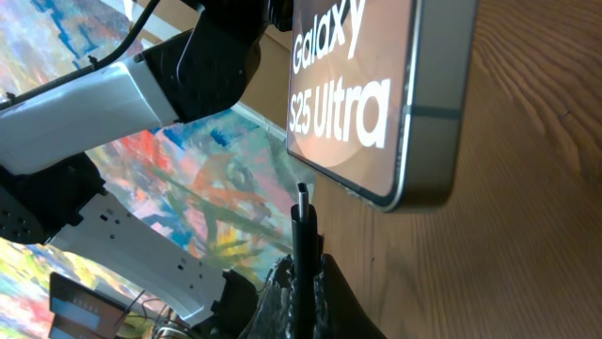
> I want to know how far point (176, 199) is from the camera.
1.199 metres
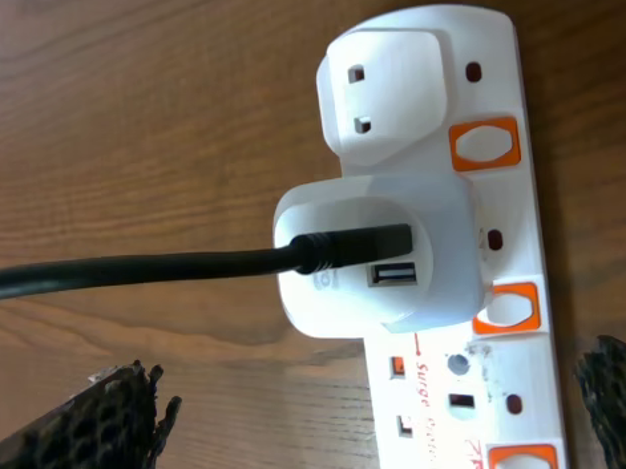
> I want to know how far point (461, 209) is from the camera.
0.114 metres
